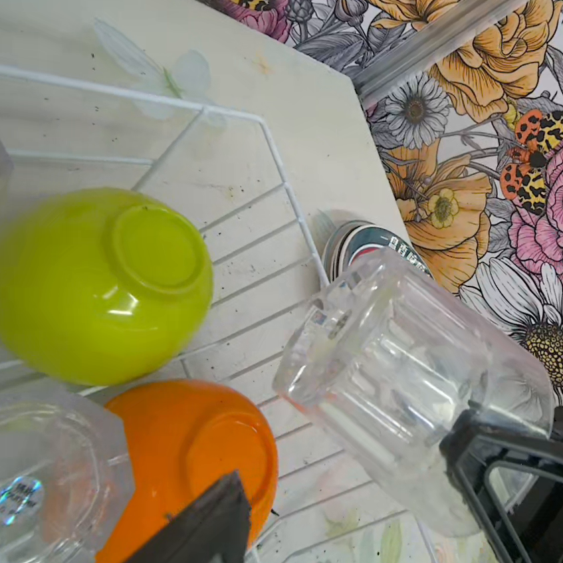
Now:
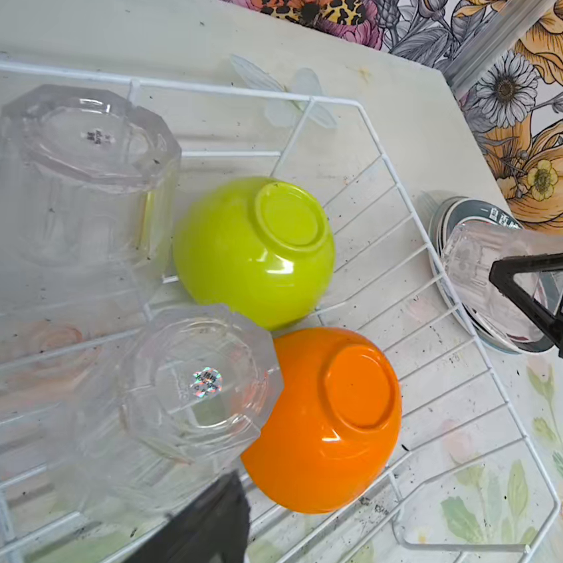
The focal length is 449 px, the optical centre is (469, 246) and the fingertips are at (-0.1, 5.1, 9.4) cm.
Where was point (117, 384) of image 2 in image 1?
out of view
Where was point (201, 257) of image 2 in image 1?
[26, 295]
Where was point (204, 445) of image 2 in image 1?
out of view
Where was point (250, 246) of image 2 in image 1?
[98, 280]
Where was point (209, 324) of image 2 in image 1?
[33, 414]
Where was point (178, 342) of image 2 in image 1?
out of view
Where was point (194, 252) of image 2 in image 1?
[15, 287]
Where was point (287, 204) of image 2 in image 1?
[157, 233]
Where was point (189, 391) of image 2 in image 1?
out of view
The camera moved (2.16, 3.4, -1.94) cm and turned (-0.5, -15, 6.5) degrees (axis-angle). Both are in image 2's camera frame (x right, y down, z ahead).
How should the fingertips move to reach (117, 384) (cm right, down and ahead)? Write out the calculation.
Same point in image 1: out of view, so can't triangulate
Depth: about 18.3 cm
Right of the camera: about -14.4 cm
Down from the camera: about 5.3 cm
Offset = (right, down, depth) - fingertips = (-14.4, 5.3, 18.3) - (-0.1, 5.1, 9.4) = (-14.3, 0.2, 8.9) cm
If I closed now, would that point be between the fingertips? no
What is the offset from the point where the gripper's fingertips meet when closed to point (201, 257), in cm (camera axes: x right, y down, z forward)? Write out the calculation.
Same point in image 1: (26, 295)
Lens distortion: small
Without the rotation = (26, 295) rotated by (0.5, 15, -6.5) degrees = (220, 318)
Parallax in y = 318 - 257 = 61 px
Pixels from centre = 318 - 246 = 72 px
Depth = (focal length * move down - pixels from centre * move ahead) / parallax = (449 * 3.4 - 72 * (-1.94)) / 61 = (1526.6 - (-139.68)) / 61 = 1666.28 / 61 = 27.3 cm
Right of the camera = (x - centre x) * depth / focal length = (201 - 469) * 27.3 / 449 = -16.3 cm
Down from the camera = (y - centre y) * depth / focal length = (257 - 246) * 27.3 / 449 = 0.7 cm
Offset = (right, down, depth) - fingertips = (-16.3, 0.7, 27.3) - (-0.1, 5.1, 9.4) = (-16.2, -4.4, 17.9) cm
If I closed now, would that point be between the fingertips? no
